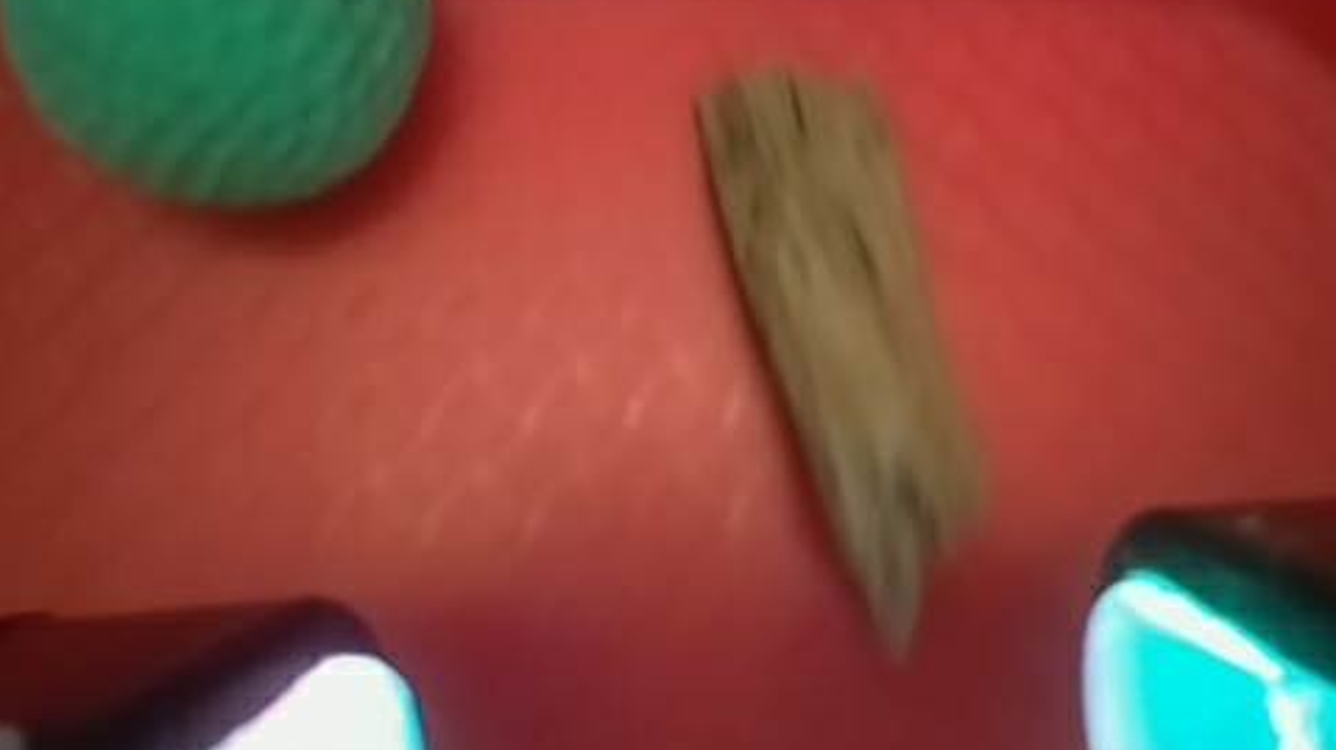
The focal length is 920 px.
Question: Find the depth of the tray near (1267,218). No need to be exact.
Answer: Along the camera's viewing axis, the tray near (1267,218) is 13 cm out.

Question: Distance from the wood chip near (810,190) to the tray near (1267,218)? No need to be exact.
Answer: The direct distance between the tray near (1267,218) and the wood chip near (810,190) works out to 7 cm.

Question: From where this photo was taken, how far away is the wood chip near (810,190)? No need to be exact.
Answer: The camera is separated from the wood chip near (810,190) by 12 cm.

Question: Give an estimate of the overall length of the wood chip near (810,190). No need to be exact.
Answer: The maximum extent of the wood chip near (810,190) is roughly 7 cm.

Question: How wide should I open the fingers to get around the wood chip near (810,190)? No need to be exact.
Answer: Side to side, the width of the wood chip near (810,190) is about 2 cm.

